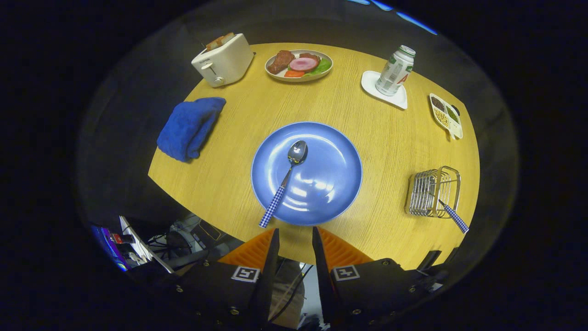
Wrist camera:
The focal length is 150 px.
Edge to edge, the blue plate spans 20.5 cm.
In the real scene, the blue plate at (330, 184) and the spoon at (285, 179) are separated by 8.4 cm, point to point.
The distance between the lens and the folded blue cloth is 27.0 cm.
